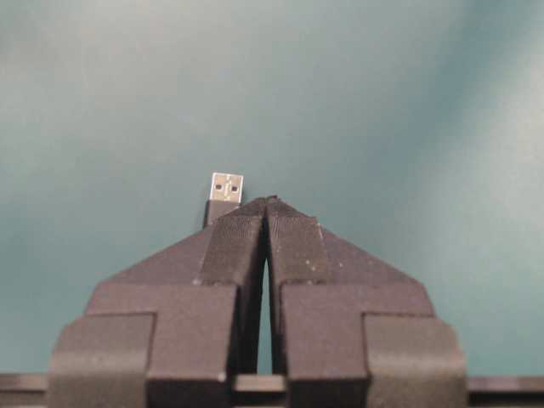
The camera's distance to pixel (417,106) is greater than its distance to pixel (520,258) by 3.8 cm.
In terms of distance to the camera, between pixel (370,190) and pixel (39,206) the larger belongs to pixel (370,190).
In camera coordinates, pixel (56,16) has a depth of 25.9 cm.
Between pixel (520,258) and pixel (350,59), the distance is 12.7 cm.
